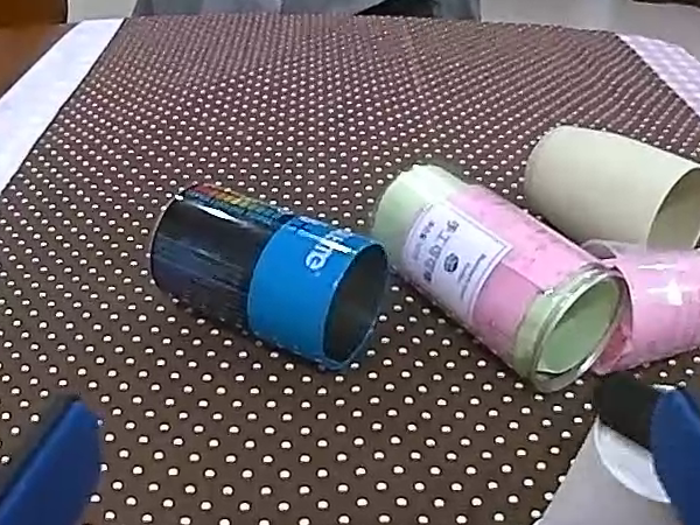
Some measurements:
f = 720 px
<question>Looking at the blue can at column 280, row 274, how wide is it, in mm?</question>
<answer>The blue can at column 280, row 274: about 60mm.</answer>
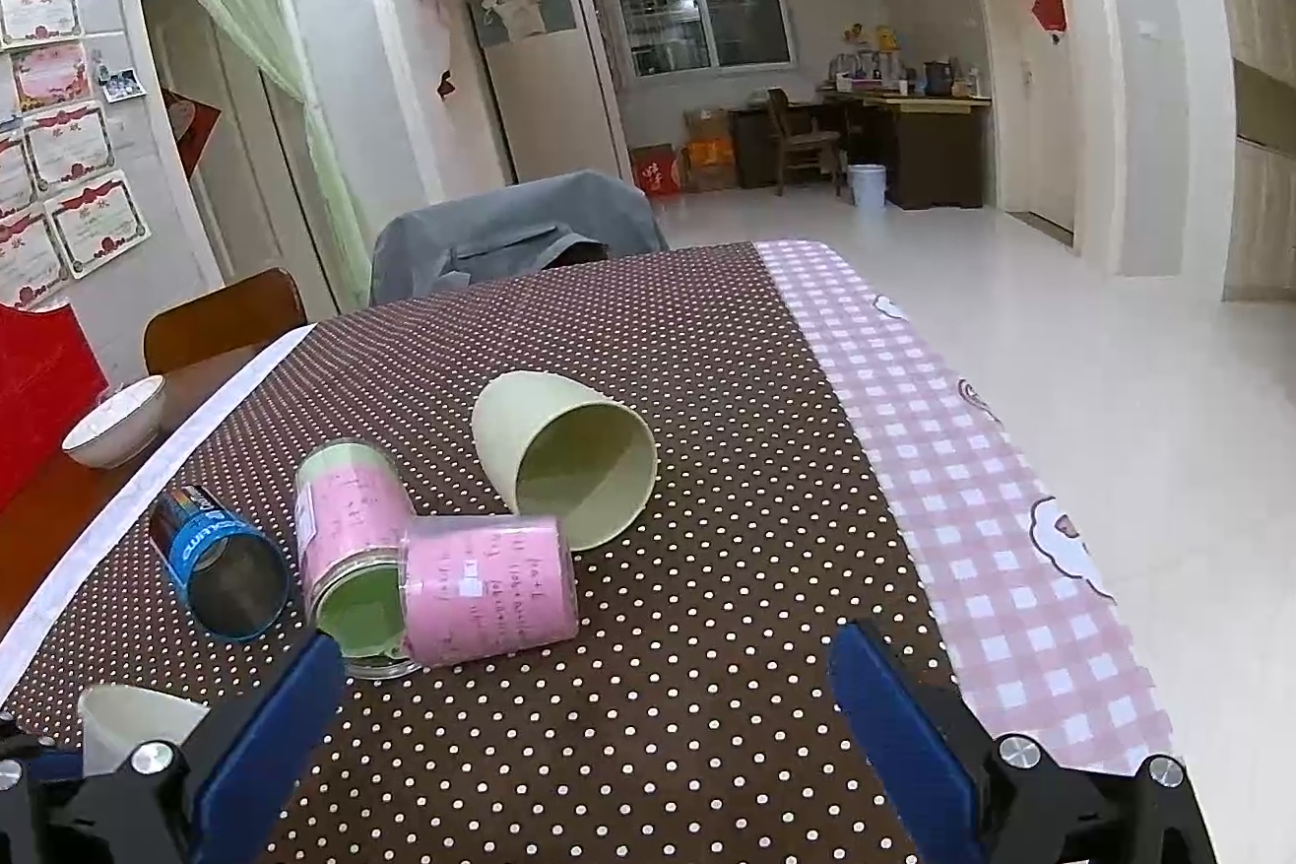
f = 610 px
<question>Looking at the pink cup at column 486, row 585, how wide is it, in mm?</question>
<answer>The pink cup at column 486, row 585: about 69mm.</answer>
